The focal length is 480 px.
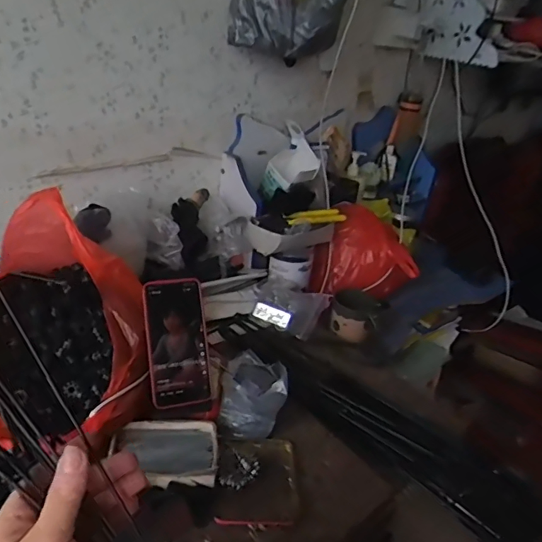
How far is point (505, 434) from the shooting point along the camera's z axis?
1.49 metres

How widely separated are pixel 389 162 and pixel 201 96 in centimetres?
63.1

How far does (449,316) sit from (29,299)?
1102mm

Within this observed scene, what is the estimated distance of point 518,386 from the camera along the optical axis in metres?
1.44

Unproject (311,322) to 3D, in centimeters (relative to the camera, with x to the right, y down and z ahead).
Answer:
(7.4, 9.6, 88.3)

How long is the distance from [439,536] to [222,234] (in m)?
0.98

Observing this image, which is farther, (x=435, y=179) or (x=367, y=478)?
(x=435, y=179)

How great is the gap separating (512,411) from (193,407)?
1192 millimetres

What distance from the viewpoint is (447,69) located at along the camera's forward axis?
124.7cm

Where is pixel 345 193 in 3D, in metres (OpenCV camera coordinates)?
(0.181, -0.189, 1.168)

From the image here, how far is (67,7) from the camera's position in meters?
0.72

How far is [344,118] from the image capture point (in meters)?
1.25

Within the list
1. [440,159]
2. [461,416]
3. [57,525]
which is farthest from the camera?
[461,416]

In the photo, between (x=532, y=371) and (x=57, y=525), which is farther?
(x=532, y=371)

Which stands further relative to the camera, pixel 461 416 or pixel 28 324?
pixel 461 416

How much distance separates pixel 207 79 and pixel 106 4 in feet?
0.76

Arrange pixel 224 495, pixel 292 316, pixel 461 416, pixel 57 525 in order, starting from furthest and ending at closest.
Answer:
pixel 461 416 > pixel 292 316 > pixel 224 495 > pixel 57 525

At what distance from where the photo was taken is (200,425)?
0.63 metres

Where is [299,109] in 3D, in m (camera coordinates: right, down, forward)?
(0.066, -0.380, 1.122)

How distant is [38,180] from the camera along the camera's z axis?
0.81 m

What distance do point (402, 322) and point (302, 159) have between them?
0.46 m

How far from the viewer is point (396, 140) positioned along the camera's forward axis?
52.98 inches

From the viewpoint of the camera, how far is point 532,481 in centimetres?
150.6
